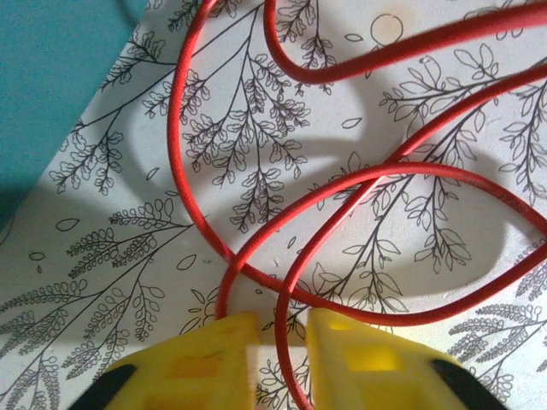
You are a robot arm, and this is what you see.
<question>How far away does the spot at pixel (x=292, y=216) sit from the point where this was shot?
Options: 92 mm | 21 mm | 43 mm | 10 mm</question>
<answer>92 mm</answer>
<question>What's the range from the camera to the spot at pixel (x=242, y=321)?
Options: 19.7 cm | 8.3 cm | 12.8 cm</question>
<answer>8.3 cm</answer>
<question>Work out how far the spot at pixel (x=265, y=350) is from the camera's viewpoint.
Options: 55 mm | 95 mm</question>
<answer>95 mm</answer>
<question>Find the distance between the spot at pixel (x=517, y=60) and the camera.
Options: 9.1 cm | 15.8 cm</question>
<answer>9.1 cm</answer>
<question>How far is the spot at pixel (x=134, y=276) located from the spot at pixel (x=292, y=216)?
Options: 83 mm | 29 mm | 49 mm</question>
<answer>49 mm</answer>
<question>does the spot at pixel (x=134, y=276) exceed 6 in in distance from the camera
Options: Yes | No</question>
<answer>No</answer>
